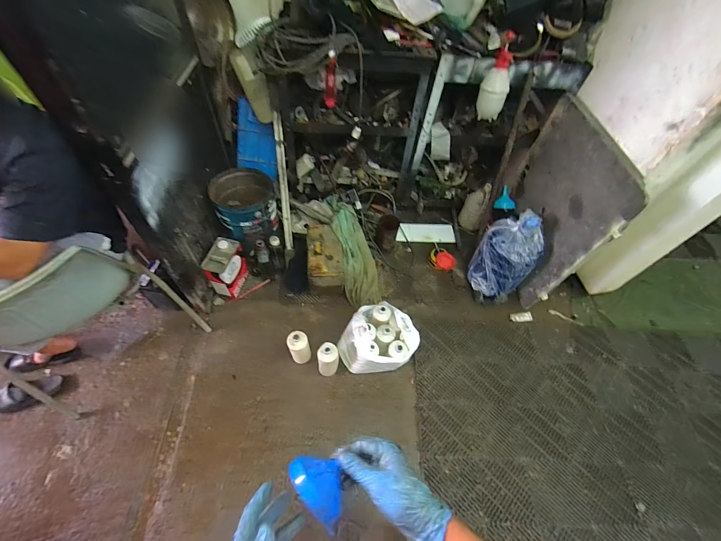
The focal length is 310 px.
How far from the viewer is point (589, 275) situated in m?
1.625

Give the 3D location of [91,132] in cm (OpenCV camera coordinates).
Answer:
(-65.2, -33.3, 75.1)

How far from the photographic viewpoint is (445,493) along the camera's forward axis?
1145mm

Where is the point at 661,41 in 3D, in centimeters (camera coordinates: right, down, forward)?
(99.8, -75.7, 103.1)

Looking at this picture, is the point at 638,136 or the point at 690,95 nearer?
the point at 690,95

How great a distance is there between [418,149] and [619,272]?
3.871 feet

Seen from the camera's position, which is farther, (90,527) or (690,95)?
(90,527)

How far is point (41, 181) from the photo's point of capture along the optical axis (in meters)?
0.717

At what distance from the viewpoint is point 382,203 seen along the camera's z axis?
1937mm

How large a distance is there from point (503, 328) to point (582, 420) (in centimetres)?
48.2

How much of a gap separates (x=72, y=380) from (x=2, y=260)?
0.833 m

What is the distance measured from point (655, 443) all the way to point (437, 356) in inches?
36.71

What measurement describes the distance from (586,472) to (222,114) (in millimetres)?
2219

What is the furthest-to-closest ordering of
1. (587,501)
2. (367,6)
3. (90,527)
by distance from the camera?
(367,6)
(587,501)
(90,527)

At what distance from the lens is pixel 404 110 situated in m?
1.506

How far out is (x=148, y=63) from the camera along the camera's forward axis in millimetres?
961

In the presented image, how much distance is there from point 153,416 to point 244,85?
149.5cm

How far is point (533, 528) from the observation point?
1113mm

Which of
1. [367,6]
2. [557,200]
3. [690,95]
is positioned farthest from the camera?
[557,200]

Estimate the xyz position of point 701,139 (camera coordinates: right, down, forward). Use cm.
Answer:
(106.8, -41.0, 97.4)

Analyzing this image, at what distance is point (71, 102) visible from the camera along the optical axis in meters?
0.694

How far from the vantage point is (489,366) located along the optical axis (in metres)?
1.458

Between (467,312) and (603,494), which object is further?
(467,312)
